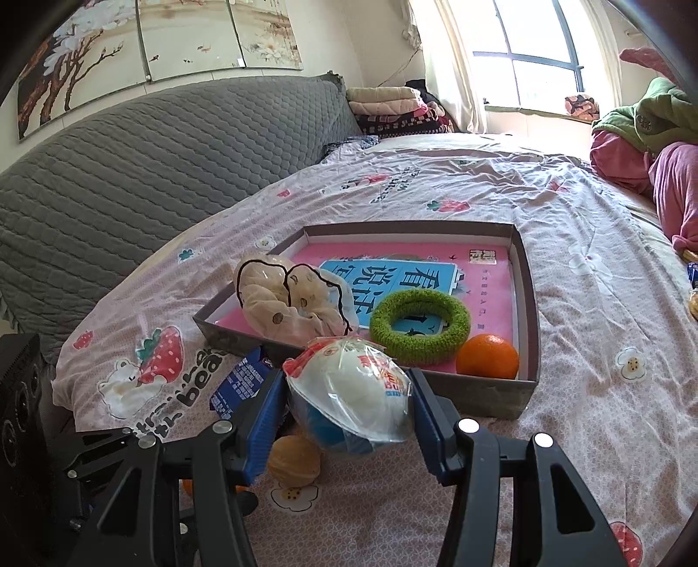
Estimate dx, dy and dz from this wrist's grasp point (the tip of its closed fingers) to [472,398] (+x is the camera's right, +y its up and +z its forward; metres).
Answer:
(0.071, -0.017, 0.005)

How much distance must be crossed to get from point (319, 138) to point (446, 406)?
4.958ft

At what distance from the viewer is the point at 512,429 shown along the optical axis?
126mm

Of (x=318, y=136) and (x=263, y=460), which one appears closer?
(x=263, y=460)

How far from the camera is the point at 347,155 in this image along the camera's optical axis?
0.951 metres

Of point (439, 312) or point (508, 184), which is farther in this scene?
point (508, 184)

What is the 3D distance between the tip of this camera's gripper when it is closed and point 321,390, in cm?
3.4

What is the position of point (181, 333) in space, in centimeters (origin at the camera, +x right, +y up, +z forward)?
(-20.0, -3.3, 28.0)

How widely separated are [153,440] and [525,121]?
3045 mm

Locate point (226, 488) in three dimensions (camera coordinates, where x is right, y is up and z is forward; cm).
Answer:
(-3.1, -4.7, 5.2)

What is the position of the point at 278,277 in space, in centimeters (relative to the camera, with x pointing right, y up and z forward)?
(-5.9, 2.4, 22.7)

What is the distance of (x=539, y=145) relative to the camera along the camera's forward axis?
2.759ft

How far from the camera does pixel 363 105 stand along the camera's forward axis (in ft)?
4.965

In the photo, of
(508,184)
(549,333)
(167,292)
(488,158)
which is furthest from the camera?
(488,158)

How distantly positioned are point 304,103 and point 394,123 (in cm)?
72.0

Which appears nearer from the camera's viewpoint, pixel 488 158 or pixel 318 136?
pixel 488 158

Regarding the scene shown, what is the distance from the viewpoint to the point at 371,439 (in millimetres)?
89

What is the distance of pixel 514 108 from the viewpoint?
1690mm

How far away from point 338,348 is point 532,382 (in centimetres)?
10.1

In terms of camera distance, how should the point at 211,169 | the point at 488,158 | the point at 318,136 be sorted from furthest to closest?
the point at 318,136
the point at 211,169
the point at 488,158

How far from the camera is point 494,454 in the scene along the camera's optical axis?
0.061 metres

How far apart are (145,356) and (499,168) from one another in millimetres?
801

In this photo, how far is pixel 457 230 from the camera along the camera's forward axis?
0.980ft

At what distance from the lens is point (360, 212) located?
0.472m

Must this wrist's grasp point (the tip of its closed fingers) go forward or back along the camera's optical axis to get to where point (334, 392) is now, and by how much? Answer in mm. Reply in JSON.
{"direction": "back", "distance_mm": 34}

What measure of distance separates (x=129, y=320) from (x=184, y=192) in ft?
1.890

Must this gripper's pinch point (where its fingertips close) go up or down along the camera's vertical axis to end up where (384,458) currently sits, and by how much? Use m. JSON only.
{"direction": "down", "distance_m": 0.052}
